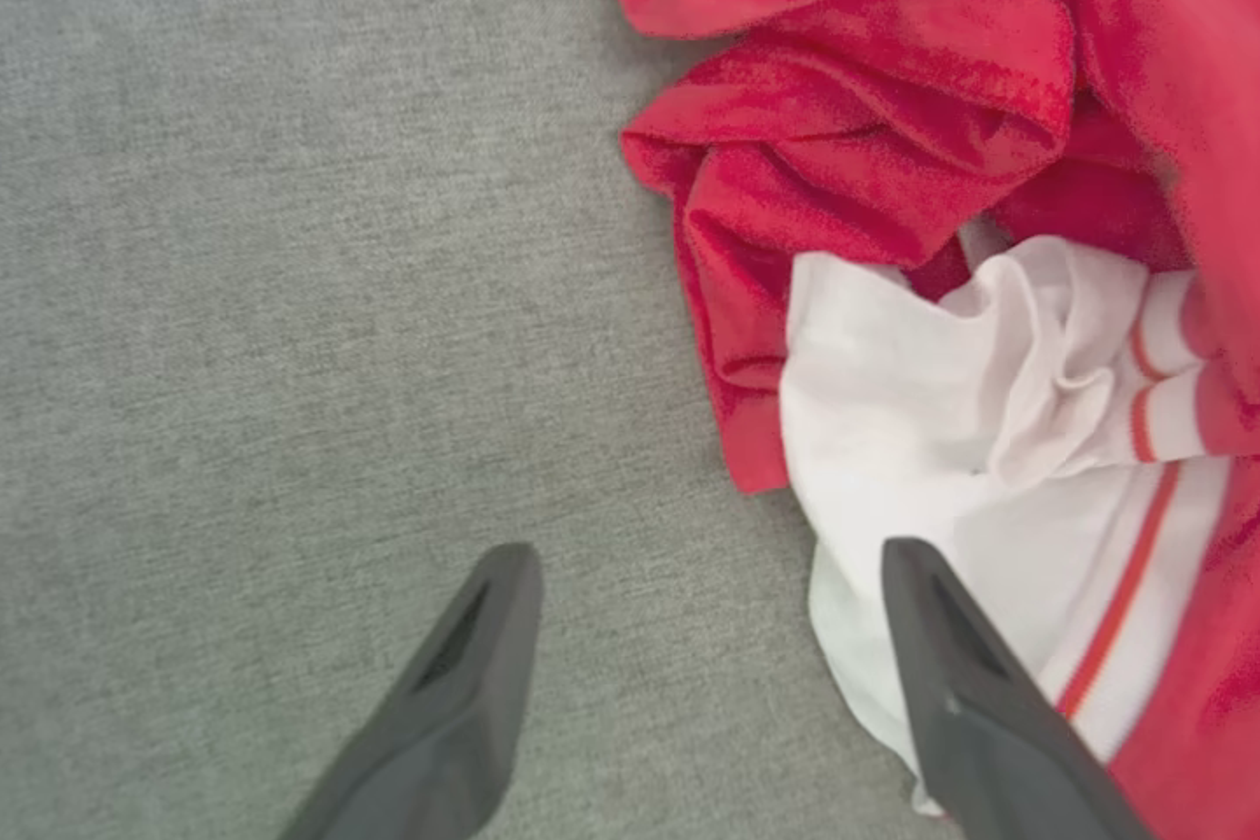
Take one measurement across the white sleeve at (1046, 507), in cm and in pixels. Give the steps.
True size ~ 8.0 cm
Opposite edges: (818, 543), (1227, 480)
Size in the image = sqrt((1227 - 818)**2 + (543 - 480)**2) = 414 px
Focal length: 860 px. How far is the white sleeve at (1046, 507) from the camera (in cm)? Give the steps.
Depth = focal length * true size / size in the image = 860 * 8.0 / 414 = 16.6 cm
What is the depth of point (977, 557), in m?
0.160
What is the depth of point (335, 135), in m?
0.177
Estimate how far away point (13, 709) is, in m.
0.148
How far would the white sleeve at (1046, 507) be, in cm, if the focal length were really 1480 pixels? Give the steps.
Depth = focal length * true size / size in the image = 1480 * 8.0 / 414 = 28.6 cm
